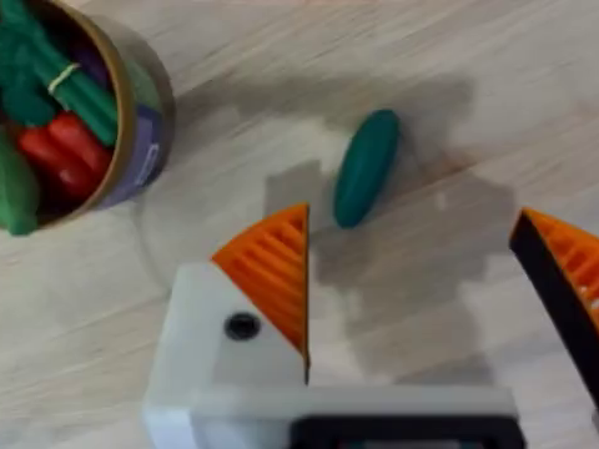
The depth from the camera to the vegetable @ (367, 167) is 12.5 in.
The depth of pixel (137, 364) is 14.8 in.
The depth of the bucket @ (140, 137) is 11.9 in.
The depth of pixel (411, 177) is 13.8 in.
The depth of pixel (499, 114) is 13.5 in.
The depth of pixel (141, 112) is 11.8 in.
